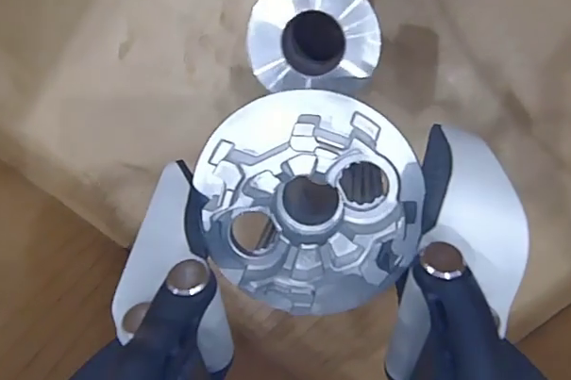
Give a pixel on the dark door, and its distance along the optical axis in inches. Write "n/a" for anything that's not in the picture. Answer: n/a
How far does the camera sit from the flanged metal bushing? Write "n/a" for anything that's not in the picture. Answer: 5.5 in.
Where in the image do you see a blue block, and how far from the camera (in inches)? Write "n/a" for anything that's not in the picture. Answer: n/a
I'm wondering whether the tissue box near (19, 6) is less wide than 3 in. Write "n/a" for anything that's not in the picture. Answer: n/a
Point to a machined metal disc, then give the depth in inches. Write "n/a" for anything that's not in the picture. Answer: (303, 222), 4.3 in
